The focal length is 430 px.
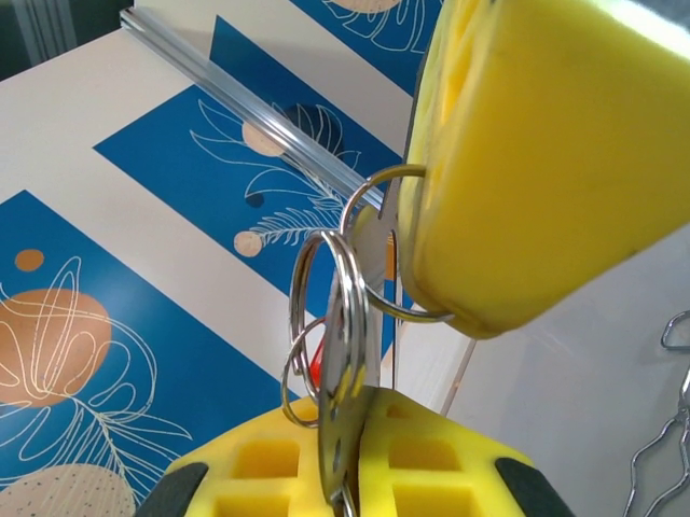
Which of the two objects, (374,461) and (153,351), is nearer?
(374,461)

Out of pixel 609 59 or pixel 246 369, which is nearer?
pixel 609 59

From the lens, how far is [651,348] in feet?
1.341

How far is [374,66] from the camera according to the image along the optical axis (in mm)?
685

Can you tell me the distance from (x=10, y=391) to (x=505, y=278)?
0.667 m

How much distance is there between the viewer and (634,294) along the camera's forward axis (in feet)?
1.583

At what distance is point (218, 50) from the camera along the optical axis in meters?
0.798

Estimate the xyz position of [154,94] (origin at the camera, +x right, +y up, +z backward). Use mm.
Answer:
(-365, 313, -804)

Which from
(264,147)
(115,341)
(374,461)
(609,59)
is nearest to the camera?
(609,59)

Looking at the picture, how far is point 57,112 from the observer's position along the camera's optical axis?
0.717 m

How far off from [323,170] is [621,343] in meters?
0.593

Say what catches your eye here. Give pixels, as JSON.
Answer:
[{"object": "keyring", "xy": [361, 189]}]

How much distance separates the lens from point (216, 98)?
0.854 metres

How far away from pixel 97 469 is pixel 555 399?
0.562m

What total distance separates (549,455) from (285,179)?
0.630 m

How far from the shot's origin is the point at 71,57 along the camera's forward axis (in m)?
0.774

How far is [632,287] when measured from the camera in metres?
0.495

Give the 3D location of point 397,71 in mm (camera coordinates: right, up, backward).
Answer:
(82, 297, -673)
